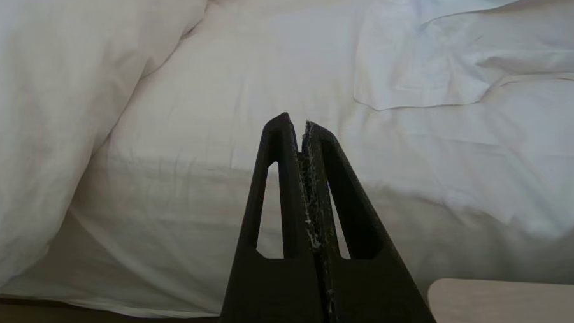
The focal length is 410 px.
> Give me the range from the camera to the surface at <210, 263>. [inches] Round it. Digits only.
16
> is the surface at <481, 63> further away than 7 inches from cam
Yes
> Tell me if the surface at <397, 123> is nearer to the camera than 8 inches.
No
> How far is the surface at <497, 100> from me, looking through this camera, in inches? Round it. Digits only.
15
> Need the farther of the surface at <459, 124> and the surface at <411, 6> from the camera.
surface at <411, 6>
